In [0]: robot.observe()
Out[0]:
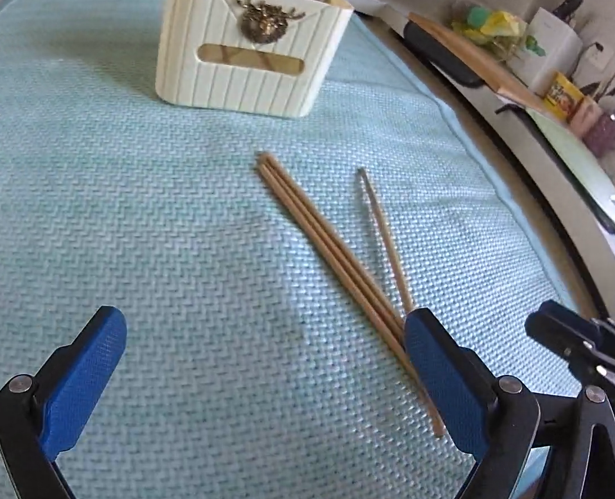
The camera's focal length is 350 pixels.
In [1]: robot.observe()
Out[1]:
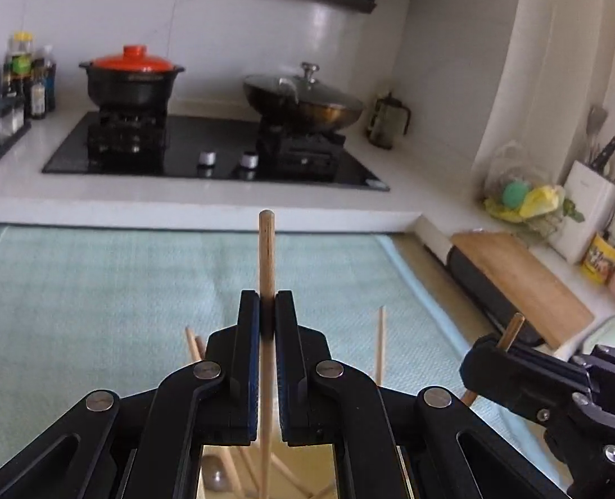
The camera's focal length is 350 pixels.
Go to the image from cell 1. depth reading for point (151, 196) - 53 cm
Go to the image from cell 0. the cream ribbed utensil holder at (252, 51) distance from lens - 26 cm
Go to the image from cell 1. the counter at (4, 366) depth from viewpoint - 26 cm
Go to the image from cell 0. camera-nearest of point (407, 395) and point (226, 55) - Point (407, 395)
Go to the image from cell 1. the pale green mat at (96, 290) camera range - 40 cm
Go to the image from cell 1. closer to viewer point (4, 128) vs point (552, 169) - Point (4, 128)
